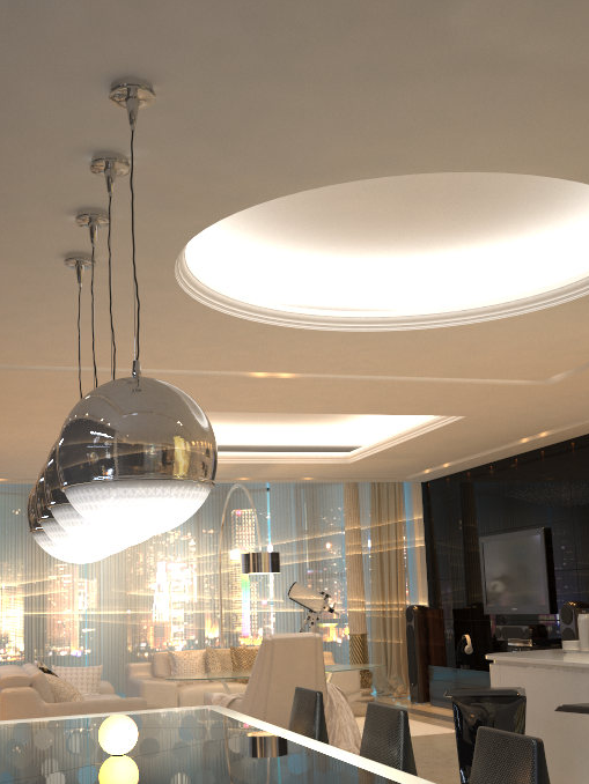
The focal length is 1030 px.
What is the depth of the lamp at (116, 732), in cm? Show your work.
Edge pixels: (117, 713), (117, 756)
Real span ≈ 13.7 cm
Span in pixels = 756 - 713 = 43 px
Distance = focal length · real span / span in pixels = 1030 · 13.7 / 43 = 328.2 cm
